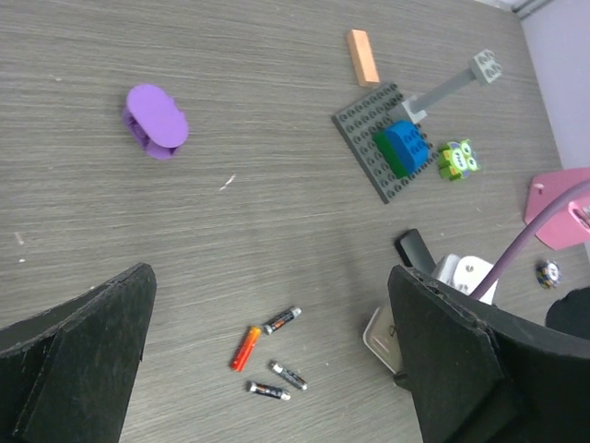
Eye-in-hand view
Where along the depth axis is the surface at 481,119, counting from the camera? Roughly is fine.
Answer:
26 in
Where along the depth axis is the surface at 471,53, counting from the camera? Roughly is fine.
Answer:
27 in
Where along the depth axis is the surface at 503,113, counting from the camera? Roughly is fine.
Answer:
27 in
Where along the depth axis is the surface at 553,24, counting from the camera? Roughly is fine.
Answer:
31 in
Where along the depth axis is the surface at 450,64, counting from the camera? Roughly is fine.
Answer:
25 in
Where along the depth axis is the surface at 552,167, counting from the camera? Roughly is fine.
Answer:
29 in
